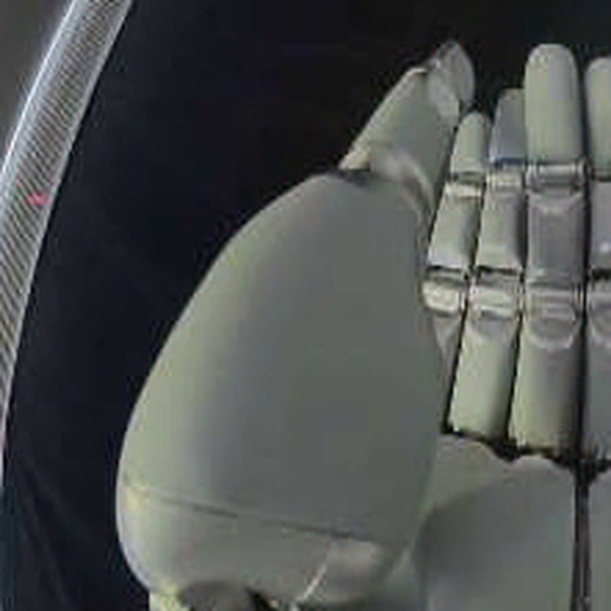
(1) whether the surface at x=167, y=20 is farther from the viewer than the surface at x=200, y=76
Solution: Yes.
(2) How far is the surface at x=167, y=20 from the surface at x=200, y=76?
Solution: 0.44 meters.
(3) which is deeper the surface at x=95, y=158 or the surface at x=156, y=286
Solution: The surface at x=95, y=158.
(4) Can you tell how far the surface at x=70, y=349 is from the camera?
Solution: 1.24 meters.
